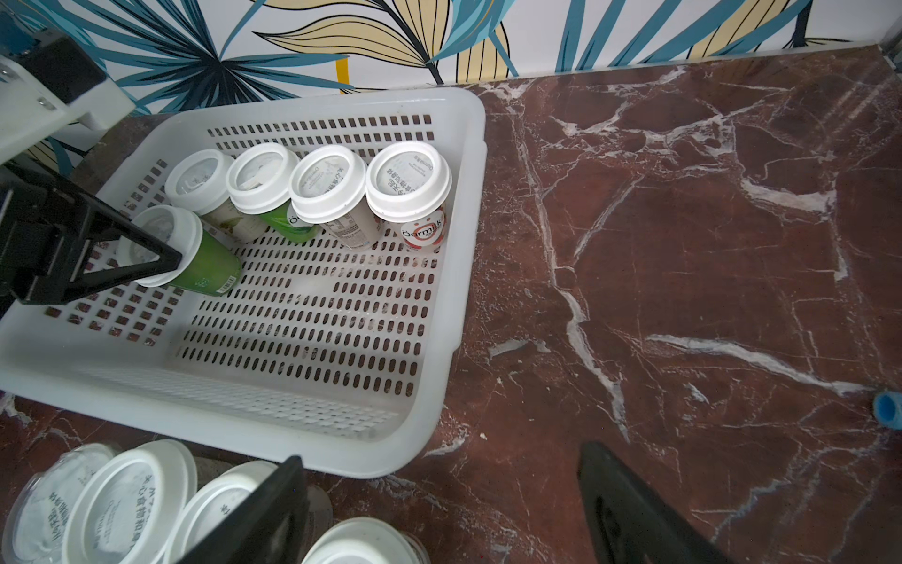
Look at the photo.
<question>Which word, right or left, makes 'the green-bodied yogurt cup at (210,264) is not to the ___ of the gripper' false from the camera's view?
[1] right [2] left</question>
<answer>2</answer>
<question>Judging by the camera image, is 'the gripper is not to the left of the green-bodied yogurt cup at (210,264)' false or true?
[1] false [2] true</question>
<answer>2</answer>
